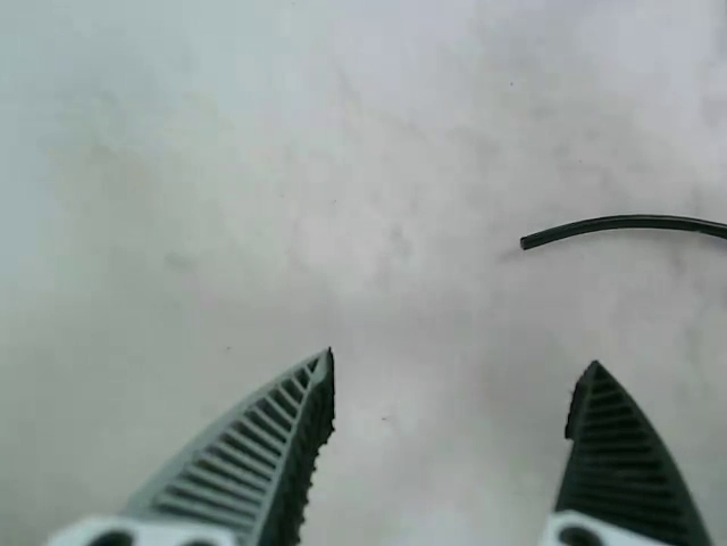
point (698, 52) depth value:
17 centimetres
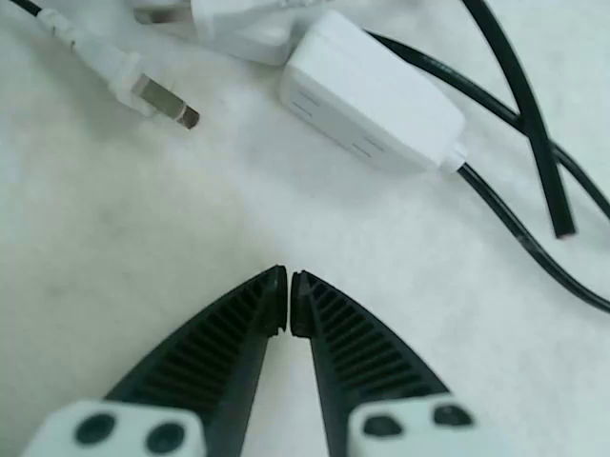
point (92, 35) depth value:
13 centimetres
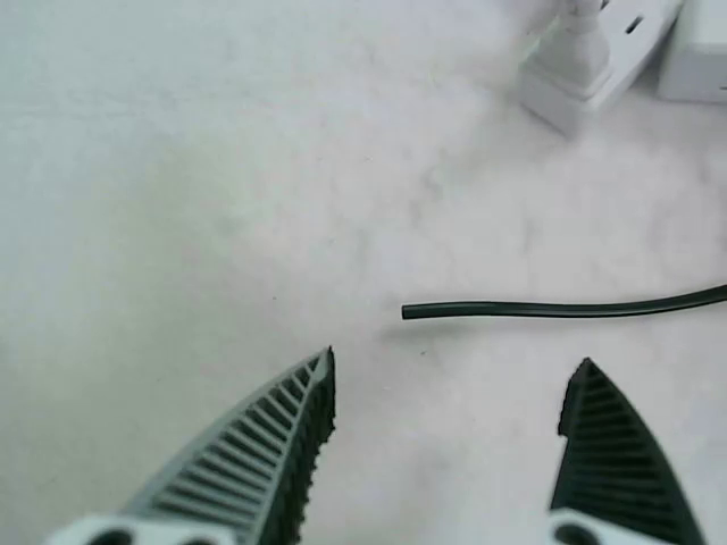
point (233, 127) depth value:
21 centimetres
